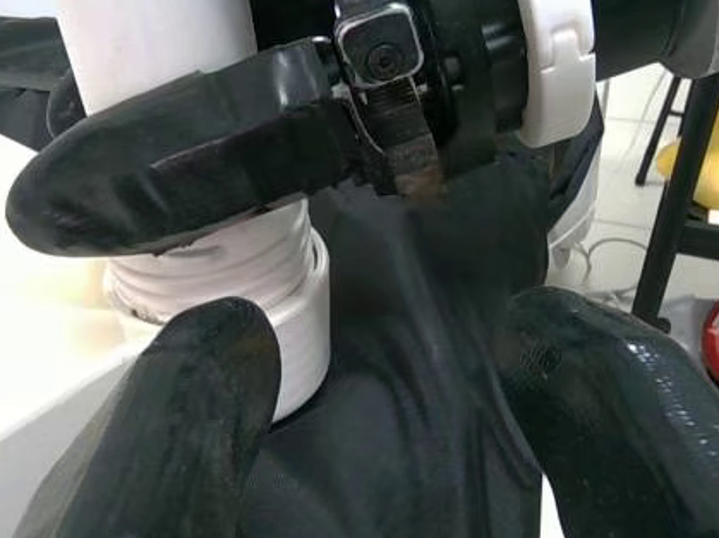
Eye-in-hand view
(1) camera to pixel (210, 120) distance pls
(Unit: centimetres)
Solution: Its depth is about 11.0 centimetres.
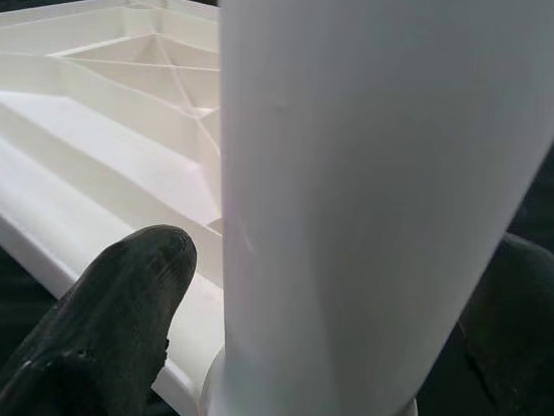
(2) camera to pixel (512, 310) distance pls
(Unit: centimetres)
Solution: Its depth is about 6.9 centimetres.
